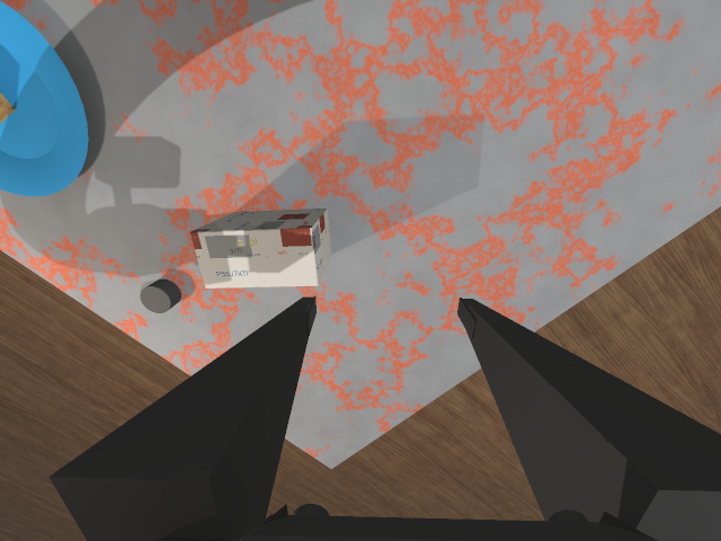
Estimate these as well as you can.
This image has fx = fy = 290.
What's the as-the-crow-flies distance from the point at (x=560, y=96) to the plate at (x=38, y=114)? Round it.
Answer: 58 cm
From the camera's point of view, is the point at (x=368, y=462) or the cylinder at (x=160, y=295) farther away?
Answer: the point at (x=368, y=462)
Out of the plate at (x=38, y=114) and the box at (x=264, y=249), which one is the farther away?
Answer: the plate
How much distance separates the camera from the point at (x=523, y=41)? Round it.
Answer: 29 cm
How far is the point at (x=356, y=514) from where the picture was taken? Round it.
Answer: 176 cm
